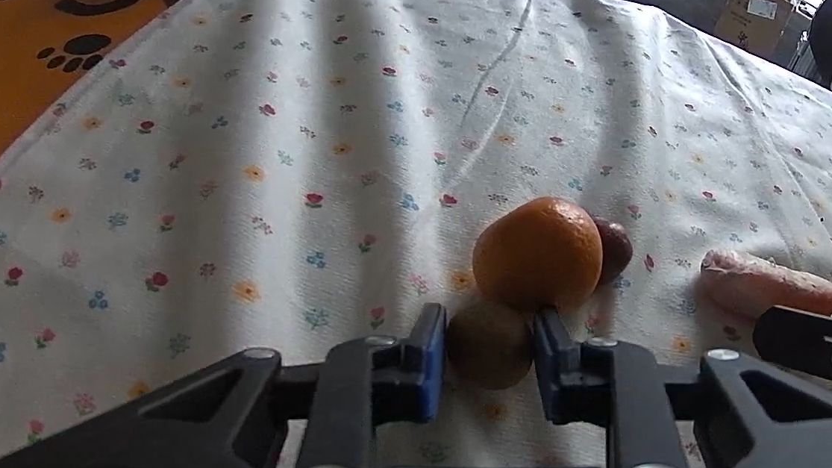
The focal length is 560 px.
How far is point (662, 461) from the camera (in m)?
0.063
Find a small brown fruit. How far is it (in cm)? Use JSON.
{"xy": [616, 245], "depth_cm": 19.9}
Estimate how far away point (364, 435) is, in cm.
7.0
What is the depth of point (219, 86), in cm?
22.2
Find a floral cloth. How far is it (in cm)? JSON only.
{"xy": [289, 163], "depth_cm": 20.7}
